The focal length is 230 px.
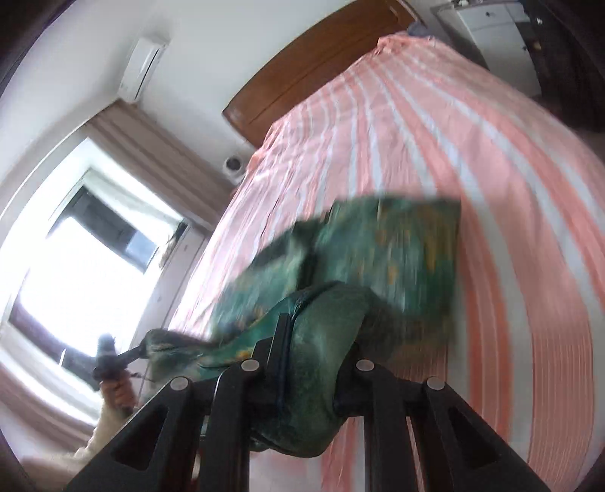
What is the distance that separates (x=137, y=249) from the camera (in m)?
2.375

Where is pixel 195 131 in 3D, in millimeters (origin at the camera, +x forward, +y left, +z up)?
(1990, 1163, 1351)

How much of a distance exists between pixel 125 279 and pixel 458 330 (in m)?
3.075

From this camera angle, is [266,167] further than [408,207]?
Yes

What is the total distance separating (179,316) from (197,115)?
6.531 feet

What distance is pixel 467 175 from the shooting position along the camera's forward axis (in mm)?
319

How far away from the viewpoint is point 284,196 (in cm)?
86.7

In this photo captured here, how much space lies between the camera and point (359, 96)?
3.404 ft

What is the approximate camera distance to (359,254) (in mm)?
341

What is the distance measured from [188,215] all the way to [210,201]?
0.937 ft

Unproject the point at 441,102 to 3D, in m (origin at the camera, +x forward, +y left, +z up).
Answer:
(0.499, -0.414, 0.479)

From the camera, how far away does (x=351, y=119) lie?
3.025 ft

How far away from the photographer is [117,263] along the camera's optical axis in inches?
84.45

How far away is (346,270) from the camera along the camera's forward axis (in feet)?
1.121

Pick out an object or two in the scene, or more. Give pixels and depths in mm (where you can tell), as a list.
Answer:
- garment [378, 249]: 320 mm
- bright window [87, 257]

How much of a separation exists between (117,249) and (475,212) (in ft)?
10.522

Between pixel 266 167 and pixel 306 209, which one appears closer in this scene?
pixel 306 209

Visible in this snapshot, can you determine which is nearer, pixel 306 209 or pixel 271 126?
pixel 306 209
